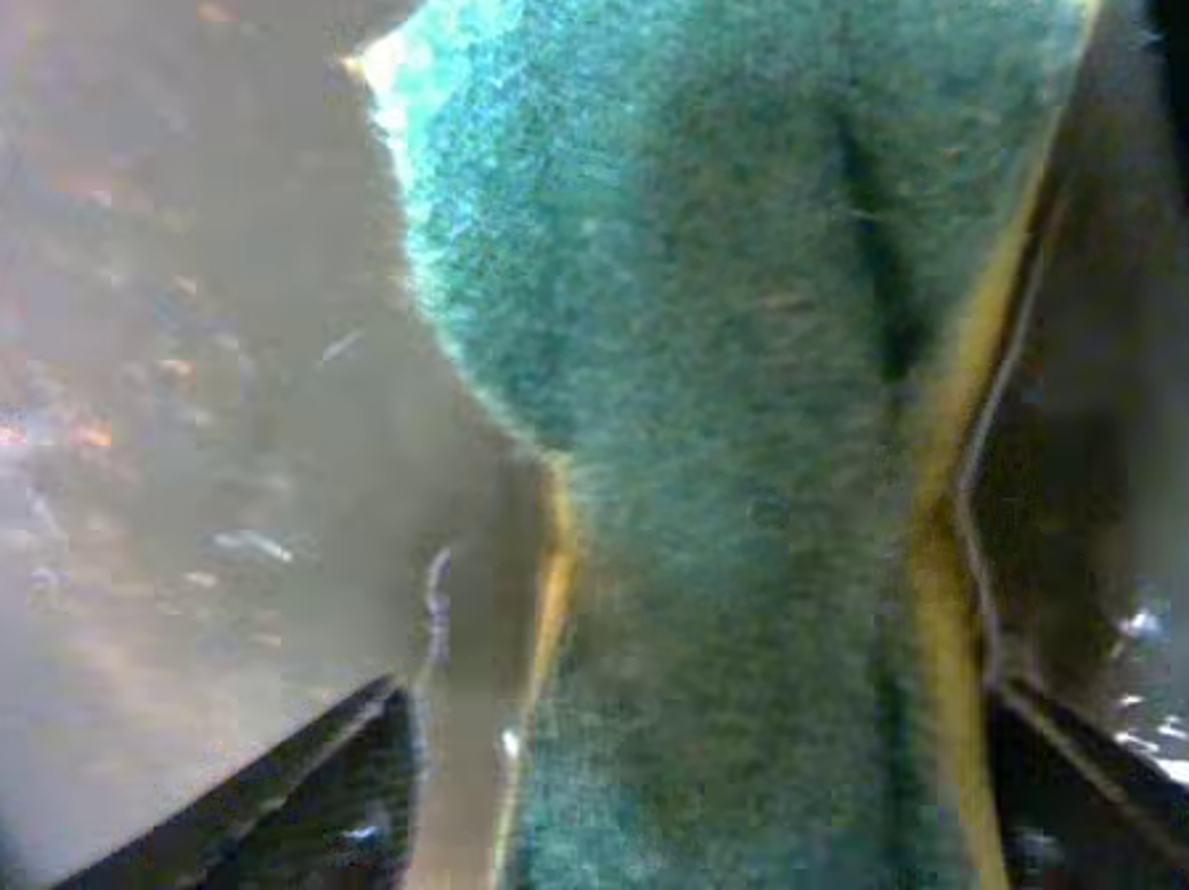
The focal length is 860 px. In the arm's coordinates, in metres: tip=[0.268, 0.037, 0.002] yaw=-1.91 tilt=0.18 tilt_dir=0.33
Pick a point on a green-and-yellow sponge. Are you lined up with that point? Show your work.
Green-and-yellow sponge: at (732, 390)
Going straight down, the gripper lands at: (695, 725)
Gap right in the image ≈ 0.005 m
Gap up in the image ≈ 0.040 m
Image right, in the arm's axes = (cos(yaw), sin(yaw)) = (cos(-1.91), sin(-1.91)) = (-0.333, -0.943)
Image up, in the arm's axes = (-sin(yaw), cos(yaw)) = (0.943, -0.333)
Move = gap right · image right + gap up · image up = 0.005 · (-0.333, -0.943) + 0.040 · (0.943, -0.333) = (0.036, -0.018) m
New position = tip + move = (0.268, 0.037) + (0.036, -0.018) = (0.304, 0.019) m
Length of the move = √(0.036² + (-0.018)²) = 0.040 m
Lined up (within 0.02 m)? 0.040 ≥ 0.02, so no
